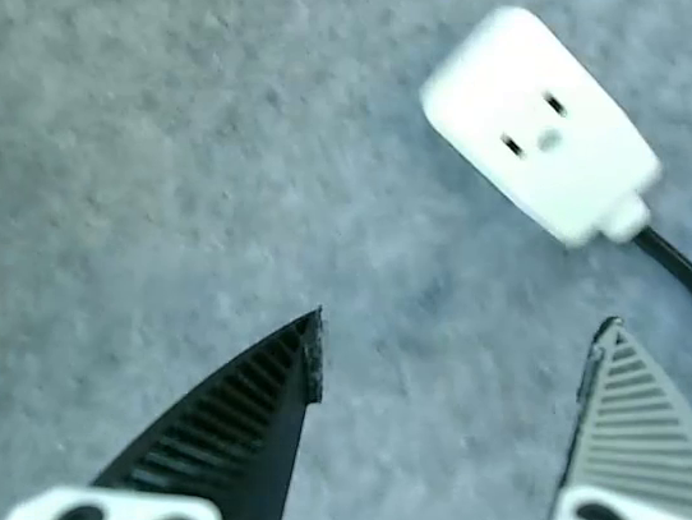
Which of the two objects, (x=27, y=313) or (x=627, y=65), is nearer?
(x=627, y=65)

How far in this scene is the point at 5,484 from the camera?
202 millimetres

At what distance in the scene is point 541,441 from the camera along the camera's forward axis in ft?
0.562

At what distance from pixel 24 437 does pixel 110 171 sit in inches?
3.91

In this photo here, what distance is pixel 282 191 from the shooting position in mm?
157

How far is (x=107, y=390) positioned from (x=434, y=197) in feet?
0.390

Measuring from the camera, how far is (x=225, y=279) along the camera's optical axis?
16.8cm

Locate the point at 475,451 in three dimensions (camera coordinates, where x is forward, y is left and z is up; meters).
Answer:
(0.175, -0.039, -0.058)

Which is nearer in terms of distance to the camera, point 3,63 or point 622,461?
point 622,461

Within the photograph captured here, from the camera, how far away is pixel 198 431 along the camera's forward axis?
94mm

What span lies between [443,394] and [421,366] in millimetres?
11

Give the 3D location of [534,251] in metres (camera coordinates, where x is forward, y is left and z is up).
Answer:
(0.154, -0.050, 0.002)

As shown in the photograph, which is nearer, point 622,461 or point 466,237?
point 622,461

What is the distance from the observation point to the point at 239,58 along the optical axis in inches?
5.83

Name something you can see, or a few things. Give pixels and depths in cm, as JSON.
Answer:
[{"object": "socket", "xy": [539, 127], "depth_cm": 12.5}]

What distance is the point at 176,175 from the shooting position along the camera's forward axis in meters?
0.160

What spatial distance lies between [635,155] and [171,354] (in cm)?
13.8

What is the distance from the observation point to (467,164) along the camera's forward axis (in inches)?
5.88
